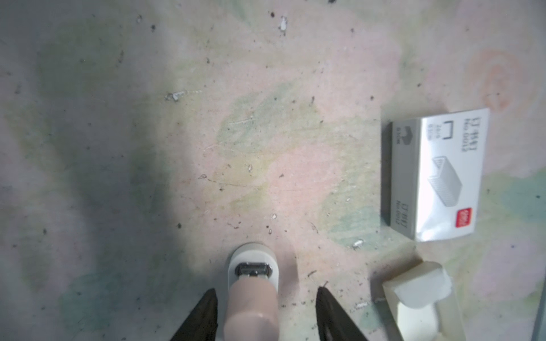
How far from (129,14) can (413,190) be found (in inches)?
5.62

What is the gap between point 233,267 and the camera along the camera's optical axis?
96 mm

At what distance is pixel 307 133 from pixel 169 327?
13.2 centimetres

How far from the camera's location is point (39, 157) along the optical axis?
8.9cm

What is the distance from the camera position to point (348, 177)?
101mm

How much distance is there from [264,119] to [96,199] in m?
0.090

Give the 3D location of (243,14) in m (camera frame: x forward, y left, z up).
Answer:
(0.081, 0.010, 0.068)

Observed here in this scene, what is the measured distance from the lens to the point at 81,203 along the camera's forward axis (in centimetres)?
9.5

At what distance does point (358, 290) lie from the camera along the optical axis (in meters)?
0.118

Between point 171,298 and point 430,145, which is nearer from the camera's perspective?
point 430,145

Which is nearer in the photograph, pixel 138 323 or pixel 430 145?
pixel 430 145

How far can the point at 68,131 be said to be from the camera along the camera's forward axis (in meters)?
0.087

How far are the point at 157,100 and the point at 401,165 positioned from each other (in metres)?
0.119

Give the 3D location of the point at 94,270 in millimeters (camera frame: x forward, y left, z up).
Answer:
(103, 93, -43)

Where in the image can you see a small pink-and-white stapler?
(252,295)

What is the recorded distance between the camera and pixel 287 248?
108mm

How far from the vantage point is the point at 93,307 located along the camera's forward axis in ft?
0.356
